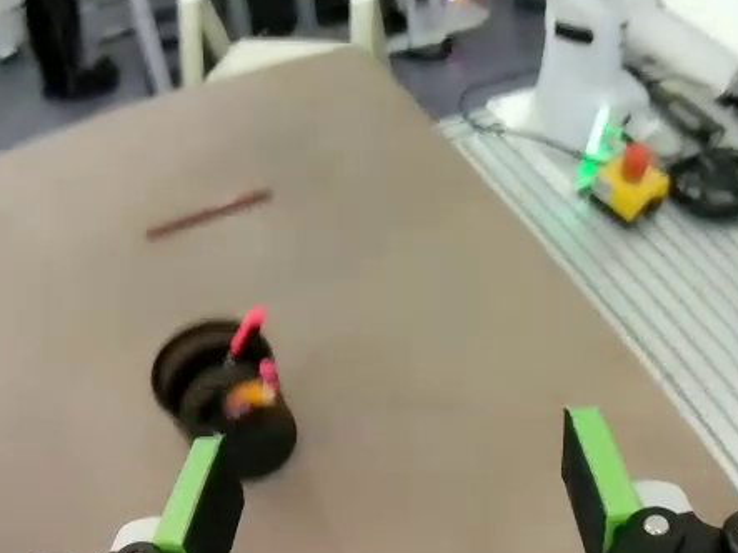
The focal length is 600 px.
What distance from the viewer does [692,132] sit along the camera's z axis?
881 mm

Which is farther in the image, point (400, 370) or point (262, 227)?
point (262, 227)

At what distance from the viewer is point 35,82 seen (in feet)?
8.794

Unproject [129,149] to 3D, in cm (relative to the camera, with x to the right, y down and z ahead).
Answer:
(-30.1, -15.8, 70.5)

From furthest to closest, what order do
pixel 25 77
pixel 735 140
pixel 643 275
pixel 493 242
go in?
pixel 25 77
pixel 735 140
pixel 643 275
pixel 493 242

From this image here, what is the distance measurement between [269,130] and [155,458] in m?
0.419

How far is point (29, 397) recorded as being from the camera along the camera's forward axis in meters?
0.480

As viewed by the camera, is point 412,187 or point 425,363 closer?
point 425,363

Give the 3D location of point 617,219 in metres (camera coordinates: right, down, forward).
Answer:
(0.339, -0.078, 0.778)

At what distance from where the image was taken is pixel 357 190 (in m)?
0.634

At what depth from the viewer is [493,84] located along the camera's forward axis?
232.9cm

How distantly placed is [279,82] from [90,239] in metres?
0.337

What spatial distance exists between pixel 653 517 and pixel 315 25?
98.13 inches

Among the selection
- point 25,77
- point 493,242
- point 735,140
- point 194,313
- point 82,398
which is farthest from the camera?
point 25,77

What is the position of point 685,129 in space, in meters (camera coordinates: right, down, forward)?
(0.526, -0.245, 0.892)

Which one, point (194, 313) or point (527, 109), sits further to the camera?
point (527, 109)

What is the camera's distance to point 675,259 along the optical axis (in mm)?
729

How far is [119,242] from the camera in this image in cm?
60.0

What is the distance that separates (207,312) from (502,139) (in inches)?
22.02

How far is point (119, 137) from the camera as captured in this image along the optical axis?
28.61 inches

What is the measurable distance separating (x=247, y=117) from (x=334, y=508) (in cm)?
50.2

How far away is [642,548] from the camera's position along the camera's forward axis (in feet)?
0.286

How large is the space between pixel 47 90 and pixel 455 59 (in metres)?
1.876
